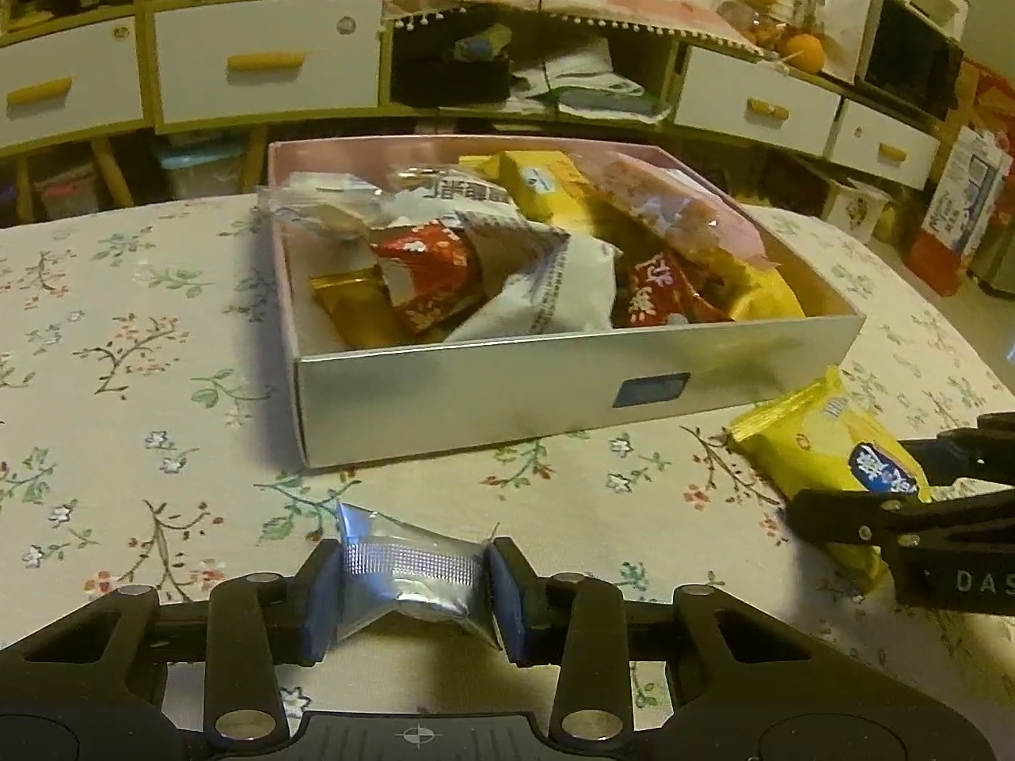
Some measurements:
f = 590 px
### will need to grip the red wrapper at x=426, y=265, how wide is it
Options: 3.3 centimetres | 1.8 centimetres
3.3 centimetres

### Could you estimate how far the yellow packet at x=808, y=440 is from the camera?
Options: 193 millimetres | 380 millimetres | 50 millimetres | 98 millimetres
193 millimetres

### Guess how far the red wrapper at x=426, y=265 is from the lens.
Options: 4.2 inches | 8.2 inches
8.2 inches

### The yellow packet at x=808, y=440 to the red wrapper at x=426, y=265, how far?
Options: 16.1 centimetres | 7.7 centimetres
16.1 centimetres

